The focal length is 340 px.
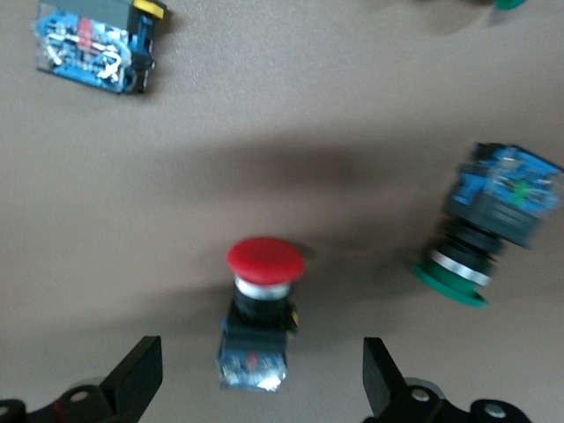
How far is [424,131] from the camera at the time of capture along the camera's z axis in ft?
0.571

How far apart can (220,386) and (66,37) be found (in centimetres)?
20.2

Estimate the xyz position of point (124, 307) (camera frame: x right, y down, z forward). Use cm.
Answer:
(-9.2, 5.3, 19.6)

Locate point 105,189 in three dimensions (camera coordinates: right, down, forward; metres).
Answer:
(-0.093, -0.013, 0.175)

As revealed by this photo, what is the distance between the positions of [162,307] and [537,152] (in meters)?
0.223

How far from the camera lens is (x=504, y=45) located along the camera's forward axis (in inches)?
6.45

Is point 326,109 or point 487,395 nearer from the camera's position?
point 326,109

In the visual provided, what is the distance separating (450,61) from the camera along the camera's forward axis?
0.165m

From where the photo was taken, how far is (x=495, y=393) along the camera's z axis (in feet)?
0.742

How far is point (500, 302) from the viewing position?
20.6cm

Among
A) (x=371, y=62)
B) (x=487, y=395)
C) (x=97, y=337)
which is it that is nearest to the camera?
(x=371, y=62)

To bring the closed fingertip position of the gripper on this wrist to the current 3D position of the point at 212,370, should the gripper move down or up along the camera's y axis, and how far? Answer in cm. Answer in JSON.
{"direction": "down", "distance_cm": 3.4}

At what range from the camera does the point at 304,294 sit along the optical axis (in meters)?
0.199

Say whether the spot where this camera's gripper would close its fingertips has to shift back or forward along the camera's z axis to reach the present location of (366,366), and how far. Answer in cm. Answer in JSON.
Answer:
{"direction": "back", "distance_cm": 2.0}

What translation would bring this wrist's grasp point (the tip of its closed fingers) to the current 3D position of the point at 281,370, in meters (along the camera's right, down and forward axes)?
(0.009, 0.021, 0.018)

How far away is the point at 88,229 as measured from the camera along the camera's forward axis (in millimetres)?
181

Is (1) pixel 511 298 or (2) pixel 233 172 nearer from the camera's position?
(2) pixel 233 172

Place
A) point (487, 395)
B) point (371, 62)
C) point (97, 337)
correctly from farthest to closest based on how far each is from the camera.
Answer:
point (487, 395) → point (97, 337) → point (371, 62)

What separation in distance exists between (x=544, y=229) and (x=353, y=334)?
0.410 feet

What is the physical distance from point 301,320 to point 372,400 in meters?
0.077

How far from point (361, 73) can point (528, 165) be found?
0.090 meters

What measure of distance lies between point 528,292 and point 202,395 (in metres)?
0.212

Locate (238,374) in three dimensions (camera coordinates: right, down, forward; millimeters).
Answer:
(-25, 86, 182)

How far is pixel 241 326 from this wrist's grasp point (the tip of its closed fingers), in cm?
1.8

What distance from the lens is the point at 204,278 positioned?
19.3cm

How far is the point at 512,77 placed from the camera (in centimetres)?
16.8

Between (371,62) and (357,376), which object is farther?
(357,376)
